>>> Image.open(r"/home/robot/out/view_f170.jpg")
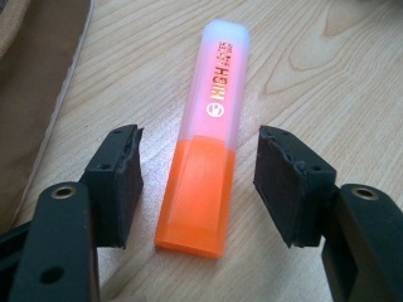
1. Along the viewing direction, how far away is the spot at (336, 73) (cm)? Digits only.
16
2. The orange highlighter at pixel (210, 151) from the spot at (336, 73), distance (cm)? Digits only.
10
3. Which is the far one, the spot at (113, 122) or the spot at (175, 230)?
spot at (113, 122)
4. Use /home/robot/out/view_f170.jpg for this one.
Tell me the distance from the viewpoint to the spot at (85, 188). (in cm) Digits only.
7
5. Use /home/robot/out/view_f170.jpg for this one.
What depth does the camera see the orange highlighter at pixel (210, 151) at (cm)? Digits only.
11
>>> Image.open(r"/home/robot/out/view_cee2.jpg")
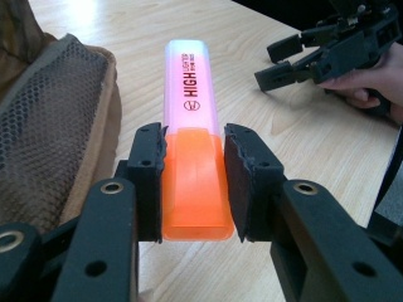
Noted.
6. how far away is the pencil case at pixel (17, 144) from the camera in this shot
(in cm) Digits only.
13
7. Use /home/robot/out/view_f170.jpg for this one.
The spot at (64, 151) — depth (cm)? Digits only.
11
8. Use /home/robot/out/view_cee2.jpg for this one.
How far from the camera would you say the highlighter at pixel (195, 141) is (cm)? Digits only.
11
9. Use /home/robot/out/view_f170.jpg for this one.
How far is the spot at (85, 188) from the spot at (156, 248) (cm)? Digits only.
4
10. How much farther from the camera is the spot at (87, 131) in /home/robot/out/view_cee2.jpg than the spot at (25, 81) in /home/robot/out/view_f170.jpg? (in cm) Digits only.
7
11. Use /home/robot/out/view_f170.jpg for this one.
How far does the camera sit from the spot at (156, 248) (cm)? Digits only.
10
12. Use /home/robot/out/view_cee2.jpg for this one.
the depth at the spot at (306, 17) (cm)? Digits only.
59
